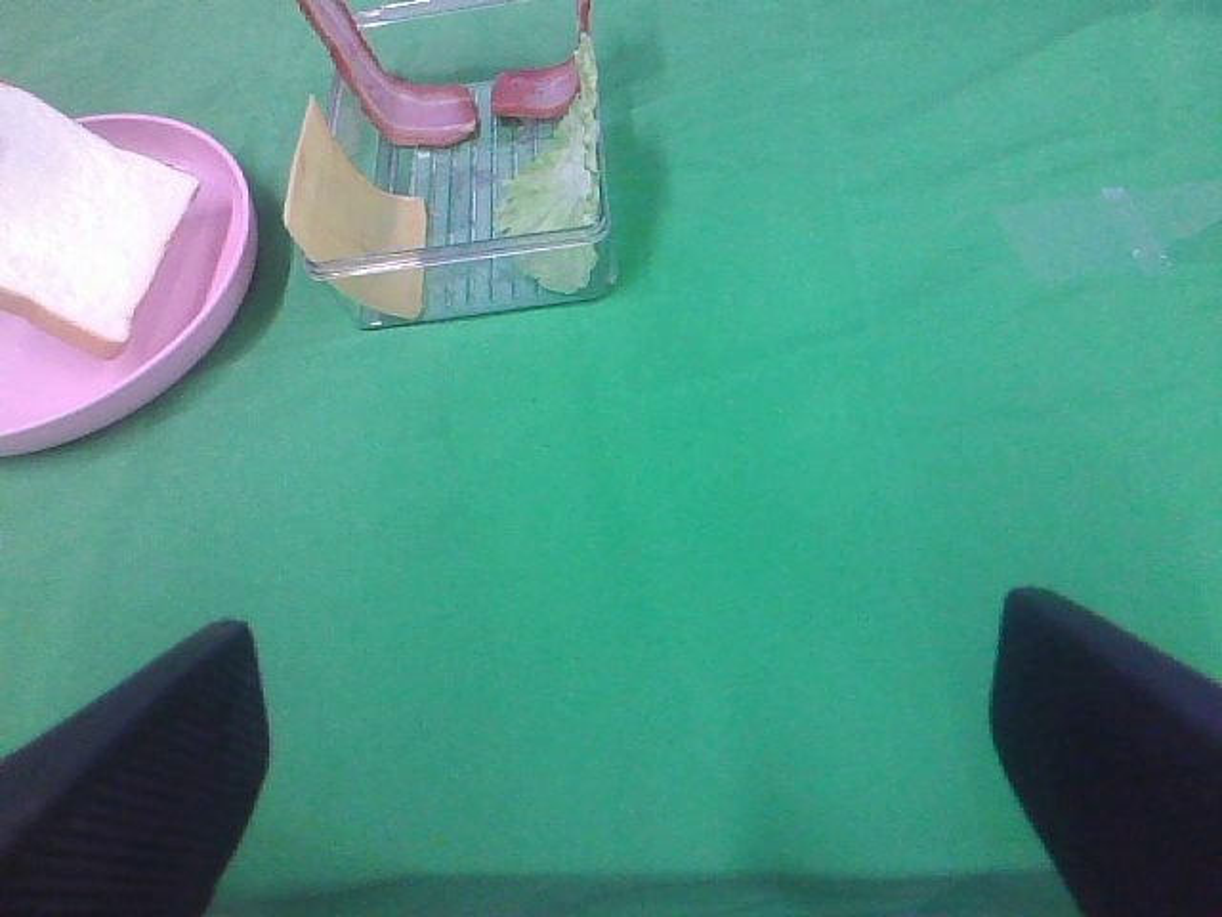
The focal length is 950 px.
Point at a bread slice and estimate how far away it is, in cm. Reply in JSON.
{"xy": [90, 209], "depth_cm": 46.4}
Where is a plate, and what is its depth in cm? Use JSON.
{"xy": [62, 392], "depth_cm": 43.9}
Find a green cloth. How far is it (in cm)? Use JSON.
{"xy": [617, 583], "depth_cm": 35.6}
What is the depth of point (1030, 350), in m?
0.390
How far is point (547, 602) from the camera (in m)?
0.356
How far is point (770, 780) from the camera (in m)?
0.312
